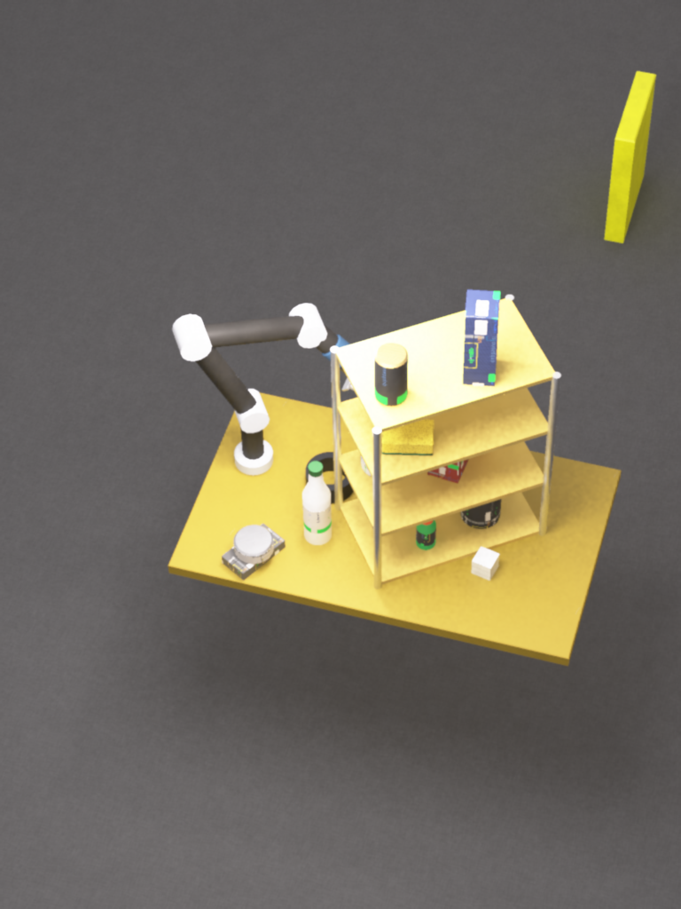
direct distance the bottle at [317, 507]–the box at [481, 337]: 0.6 metres
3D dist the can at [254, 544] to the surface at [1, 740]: 1.0 metres
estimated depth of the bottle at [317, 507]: 4.7 metres
